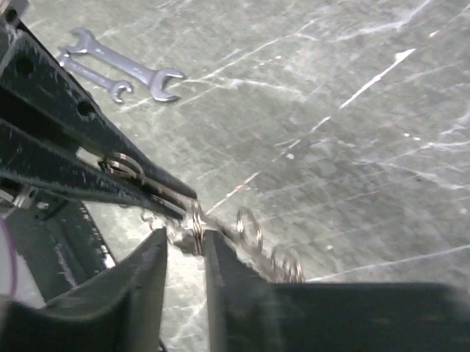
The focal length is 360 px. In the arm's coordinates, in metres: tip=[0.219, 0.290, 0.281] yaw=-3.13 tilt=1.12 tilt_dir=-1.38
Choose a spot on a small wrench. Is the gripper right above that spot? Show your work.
Small wrench: pixel (115, 86)
Where the gripper would land: (279, 258)
Offset right in the picture ~ -0.220 m
Offset up in the picture ~ 0.247 m
Picture right, in the arm's axes = (cos(yaw), sin(yaw)) = (cos(-3.13), sin(-3.13)) = (-1.000, -0.012)
Picture up, in the arm's axes = (-sin(yaw), cos(yaw)) = (0.012, -1.000)
Move = offset right * picture right + offset up * picture up = -0.220 * (-1.000, -0.012) + 0.247 * (0.012, -1.000) = (0.223, -0.244) m
New position = tip + move = (0.219, 0.290) + (0.223, -0.244) = (0.442, 0.046) m
Length of the move = sqrt(0.223**2 + (-0.244)**2) = 0.331 m
Lined up (within 0.02 m)? 0.331 >= 0.02, so no
